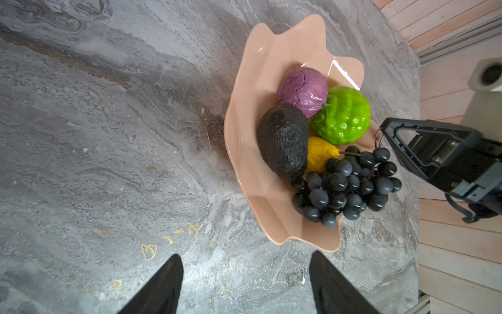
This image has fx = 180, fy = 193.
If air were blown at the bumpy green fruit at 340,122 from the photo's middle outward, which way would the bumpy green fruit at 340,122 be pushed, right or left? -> right
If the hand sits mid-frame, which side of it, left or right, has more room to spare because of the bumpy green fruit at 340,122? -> left
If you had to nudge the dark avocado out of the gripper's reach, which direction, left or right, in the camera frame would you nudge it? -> right
